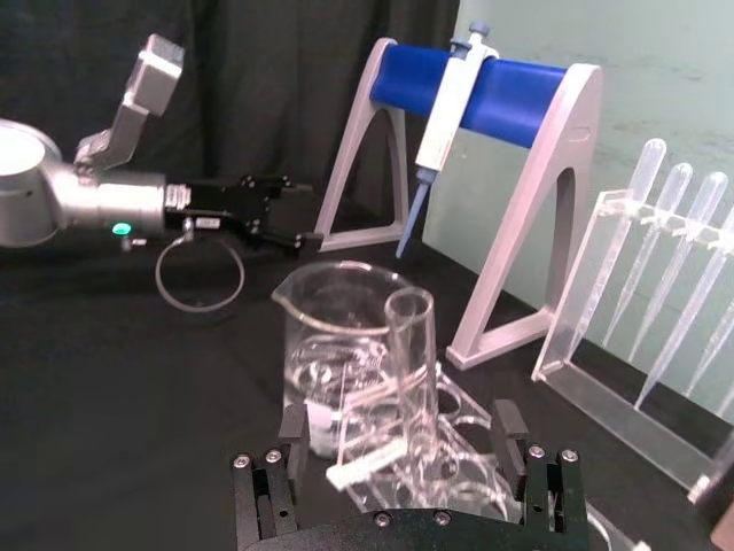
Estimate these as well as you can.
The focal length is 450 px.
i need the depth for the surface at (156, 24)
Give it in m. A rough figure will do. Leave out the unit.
0.69
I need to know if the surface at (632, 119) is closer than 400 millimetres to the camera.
nope
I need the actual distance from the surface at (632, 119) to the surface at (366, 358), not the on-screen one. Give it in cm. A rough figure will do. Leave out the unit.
65
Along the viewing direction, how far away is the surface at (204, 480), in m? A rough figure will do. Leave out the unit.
0.30
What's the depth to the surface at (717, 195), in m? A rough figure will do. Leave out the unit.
0.30
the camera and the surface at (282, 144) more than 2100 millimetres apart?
nope
